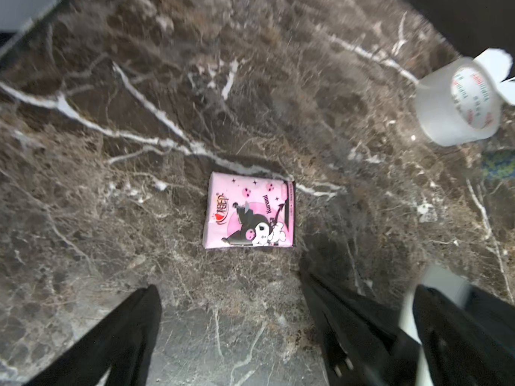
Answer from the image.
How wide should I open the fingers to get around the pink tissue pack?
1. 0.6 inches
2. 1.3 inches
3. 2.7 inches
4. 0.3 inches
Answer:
3
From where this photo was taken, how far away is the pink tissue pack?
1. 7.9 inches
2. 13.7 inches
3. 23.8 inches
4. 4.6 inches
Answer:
1
